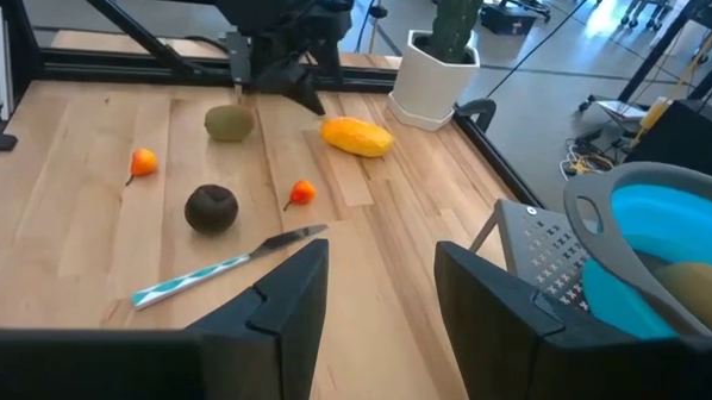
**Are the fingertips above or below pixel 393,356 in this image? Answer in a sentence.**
The fingertips appear above pixel 393,356 in the image.

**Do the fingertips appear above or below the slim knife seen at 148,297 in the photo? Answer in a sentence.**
The fingertips appear above the slim knife seen at 148,297 in the photo.

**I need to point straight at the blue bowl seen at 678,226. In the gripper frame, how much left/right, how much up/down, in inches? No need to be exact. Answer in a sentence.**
In the gripper frame, pointing the fingers straight at the blue bowl seen at 678,226 calls for a shift of 10in to the right and 3in down.

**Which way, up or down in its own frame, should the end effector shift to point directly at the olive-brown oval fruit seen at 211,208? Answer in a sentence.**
In gripper coordinates, pointing straight at the olive-brown oval fruit seen at 211,208 requires the gripper to move down.

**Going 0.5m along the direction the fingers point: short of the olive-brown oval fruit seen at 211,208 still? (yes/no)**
no

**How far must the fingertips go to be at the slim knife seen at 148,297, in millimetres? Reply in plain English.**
Straight-line range from the fingertips to the slim knife seen at 148,297: 347mm.

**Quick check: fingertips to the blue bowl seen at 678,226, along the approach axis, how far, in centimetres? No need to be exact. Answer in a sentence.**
The approach-axis offset between the TCP and the blue bowl seen at 678,226 is 19cm.

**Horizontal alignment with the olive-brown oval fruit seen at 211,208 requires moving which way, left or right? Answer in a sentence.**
Relative to the end effector, the olive-brown oval fruit seen at 211,208 falls on the left.

